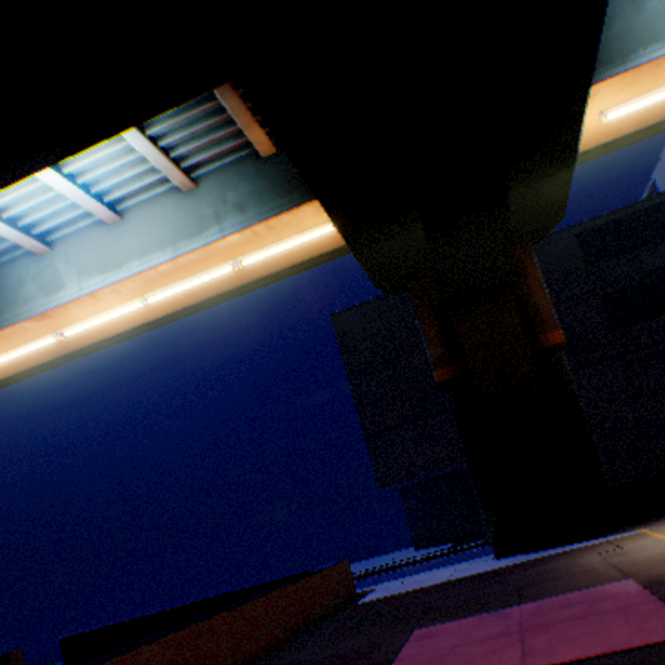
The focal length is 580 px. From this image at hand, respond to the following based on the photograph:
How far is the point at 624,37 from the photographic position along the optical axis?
34.5 ft

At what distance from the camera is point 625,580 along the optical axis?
698 centimetres

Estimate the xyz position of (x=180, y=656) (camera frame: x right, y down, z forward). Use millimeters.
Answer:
(-1972, 4217, 7101)

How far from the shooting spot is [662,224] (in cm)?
2533

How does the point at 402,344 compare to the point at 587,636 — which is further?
the point at 402,344

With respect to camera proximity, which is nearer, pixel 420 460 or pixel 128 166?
pixel 128 166

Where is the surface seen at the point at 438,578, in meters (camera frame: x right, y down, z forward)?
(2.47, 5.70, 12.63)

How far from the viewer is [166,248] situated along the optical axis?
1223cm

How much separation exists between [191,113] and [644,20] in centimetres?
782

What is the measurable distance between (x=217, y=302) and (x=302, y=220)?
6.67 metres

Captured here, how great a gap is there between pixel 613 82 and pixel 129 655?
37.6 feet

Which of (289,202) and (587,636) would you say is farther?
(289,202)

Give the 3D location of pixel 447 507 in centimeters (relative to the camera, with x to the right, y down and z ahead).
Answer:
(589, 893, 2823)

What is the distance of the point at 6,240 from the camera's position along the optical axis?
12.9m

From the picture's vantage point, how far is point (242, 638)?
8.61 meters

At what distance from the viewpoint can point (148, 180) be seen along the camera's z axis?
1225 centimetres

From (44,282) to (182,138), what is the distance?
438cm

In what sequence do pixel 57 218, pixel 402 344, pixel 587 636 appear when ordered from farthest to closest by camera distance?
pixel 402 344
pixel 57 218
pixel 587 636

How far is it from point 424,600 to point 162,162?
9374mm

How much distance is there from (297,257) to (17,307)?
6.06 metres

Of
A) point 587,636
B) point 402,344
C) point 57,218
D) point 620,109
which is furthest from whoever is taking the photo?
point 402,344

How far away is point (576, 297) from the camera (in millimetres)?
24814

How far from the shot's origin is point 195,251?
12.1 m
